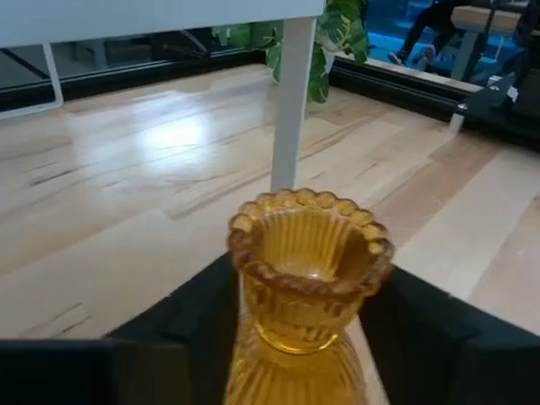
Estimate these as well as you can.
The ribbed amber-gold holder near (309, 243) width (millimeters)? 37mm
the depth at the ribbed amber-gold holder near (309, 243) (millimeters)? 107mm
